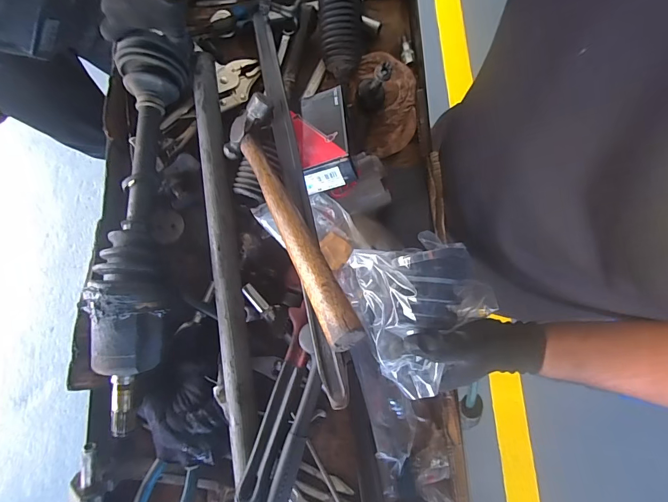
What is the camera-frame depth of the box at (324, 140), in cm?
47.9
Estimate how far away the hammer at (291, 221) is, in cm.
39.6
